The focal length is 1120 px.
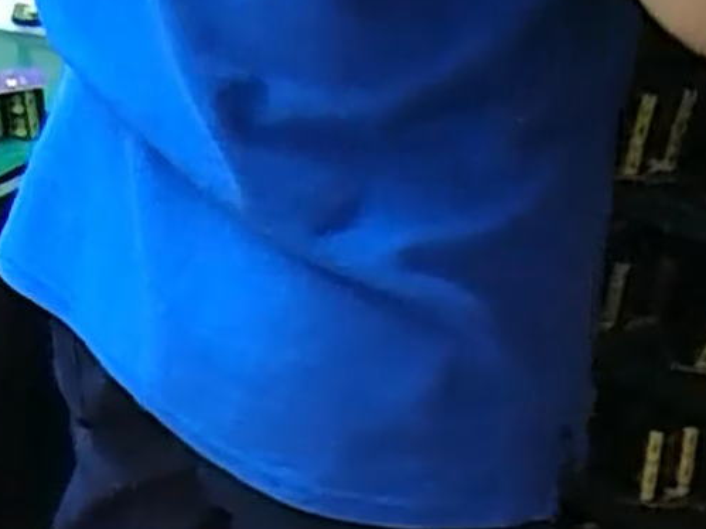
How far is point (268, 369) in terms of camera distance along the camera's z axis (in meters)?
0.547

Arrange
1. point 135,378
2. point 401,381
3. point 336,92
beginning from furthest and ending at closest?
point 135,378
point 401,381
point 336,92

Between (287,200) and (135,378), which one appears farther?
(135,378)

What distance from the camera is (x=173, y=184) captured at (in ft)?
1.782

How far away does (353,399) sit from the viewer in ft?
1.793

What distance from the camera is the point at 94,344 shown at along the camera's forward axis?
62.7cm

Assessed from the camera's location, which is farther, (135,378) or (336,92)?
(135,378)

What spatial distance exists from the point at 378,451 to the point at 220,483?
9.9 centimetres

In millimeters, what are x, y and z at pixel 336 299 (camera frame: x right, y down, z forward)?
(-9, 16, 521)

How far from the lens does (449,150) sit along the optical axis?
50.4 cm

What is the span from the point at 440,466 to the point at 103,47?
0.266 meters

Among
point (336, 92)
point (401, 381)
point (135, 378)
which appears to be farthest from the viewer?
point (135, 378)

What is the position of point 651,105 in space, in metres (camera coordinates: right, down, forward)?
(0.182, -0.098, 0.749)

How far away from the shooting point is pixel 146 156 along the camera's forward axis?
0.552 metres

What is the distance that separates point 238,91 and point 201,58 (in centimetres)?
2.3

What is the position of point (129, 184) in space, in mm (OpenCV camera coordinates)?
(-115, -42, 572)

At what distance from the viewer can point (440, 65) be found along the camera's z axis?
0.493m

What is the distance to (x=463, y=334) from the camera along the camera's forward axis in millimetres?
528

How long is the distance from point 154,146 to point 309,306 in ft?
0.362

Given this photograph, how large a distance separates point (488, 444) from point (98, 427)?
269mm

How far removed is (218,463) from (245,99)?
202 mm

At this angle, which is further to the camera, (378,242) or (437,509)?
(437,509)

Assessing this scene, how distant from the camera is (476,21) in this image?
49.0 cm
